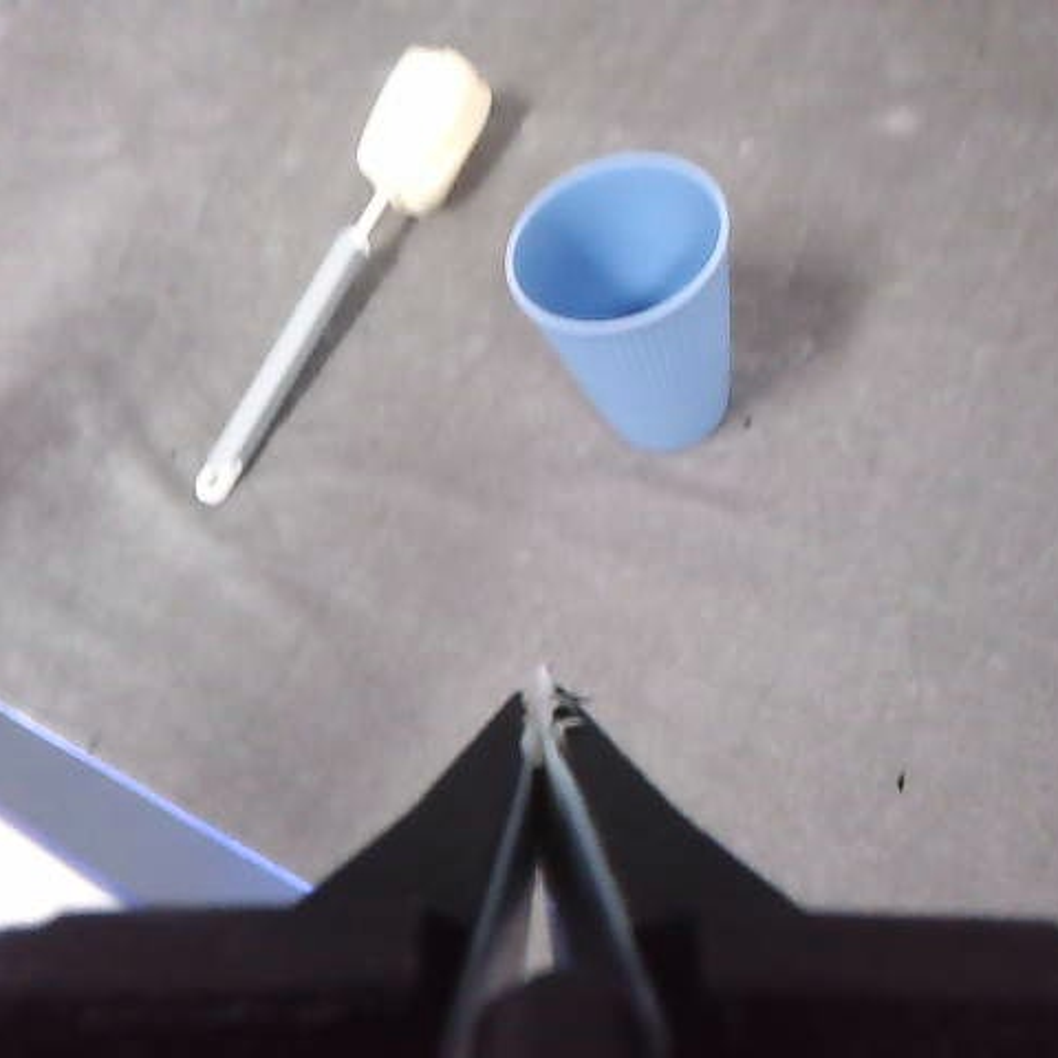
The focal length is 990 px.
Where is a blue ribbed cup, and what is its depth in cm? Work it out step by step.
Pixel: (620, 252)
Endpoints: (618, 155), (618, 430)
Span in the image = 430 - 155 = 275 px
Actual span ≈ 11.1 cm
Distance from the camera = focal length · actual span / span in the image = 990 · 11.1 / 275 = 40.0 cm
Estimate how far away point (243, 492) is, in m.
0.509
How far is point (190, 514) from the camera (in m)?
0.513
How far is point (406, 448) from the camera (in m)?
0.490
